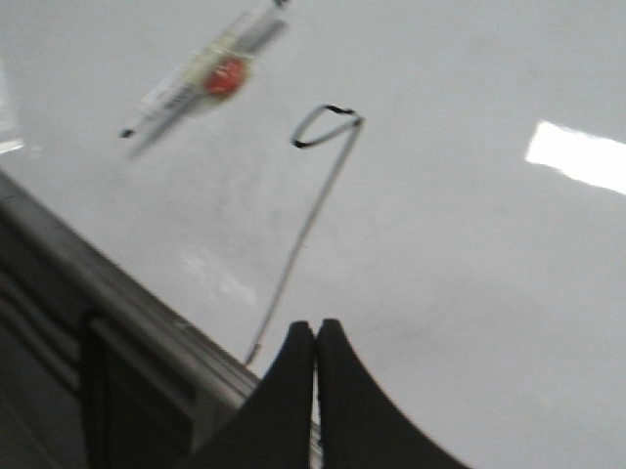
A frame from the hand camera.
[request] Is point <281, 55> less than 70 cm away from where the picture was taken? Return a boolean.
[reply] True
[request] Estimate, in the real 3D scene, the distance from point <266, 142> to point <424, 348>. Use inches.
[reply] 6 in.
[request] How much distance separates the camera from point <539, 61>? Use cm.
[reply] 26 cm.
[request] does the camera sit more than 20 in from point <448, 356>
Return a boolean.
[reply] False
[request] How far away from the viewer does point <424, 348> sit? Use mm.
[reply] 223 mm.
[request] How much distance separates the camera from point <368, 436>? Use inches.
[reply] 3 in.
